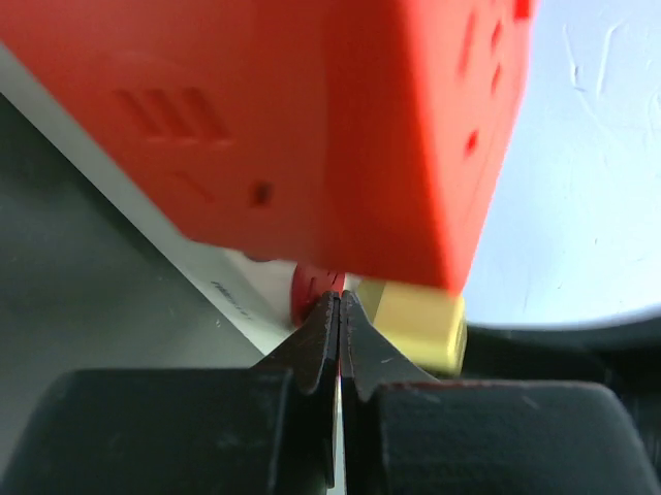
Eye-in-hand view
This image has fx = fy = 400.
[request] does the spot at (219, 356) sit closer to the lens than the spot at (583, 43) does
Reply YES or NO.
[reply] YES
[request] Checking: how far is the spot at (553, 312) from my camera right now (millimetres)? Leave out the unit.
[reply] 522
[request] How far apart are the spot at (553, 312) and the spot at (219, 356) in real space, point to point (millimetres)? Leave out the unit.
[reply] 497
[request] What's the camera depth reading for the spot at (176, 402) (millimetres)? Leave out the unit.
[reply] 32
[request] Along the viewing direction, how far away is the spot at (234, 305) (millimetres)? Leave out the unit.
[reply] 136
[request] Does the spot at (520, 197) sit beyond the 1100 millimeters mark from the camera? Reply YES or NO.
[reply] NO
